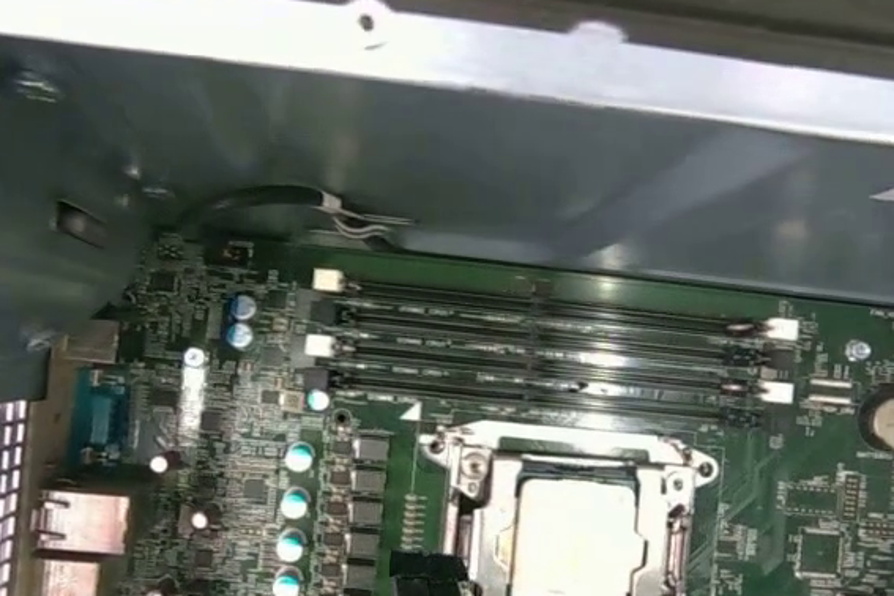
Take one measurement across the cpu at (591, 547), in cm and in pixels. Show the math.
True size: about 4.4 cm
Opposite edges: (515, 541), (642, 552)
Size in pixels = sqrt((642 - 515)^2 + (552 - 541)^2) = 127 px
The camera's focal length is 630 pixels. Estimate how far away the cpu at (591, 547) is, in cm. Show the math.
Distance = focal length * true size / size in pixels = 630 * 4.4 / 127 = 21.8 cm
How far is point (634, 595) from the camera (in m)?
0.207
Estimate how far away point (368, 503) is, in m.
0.204
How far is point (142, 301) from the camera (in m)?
0.208
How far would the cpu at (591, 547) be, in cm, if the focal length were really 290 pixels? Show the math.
Distance = focal length * true size / size in pixels = 290 * 4.4 / 127 = 10.0 cm
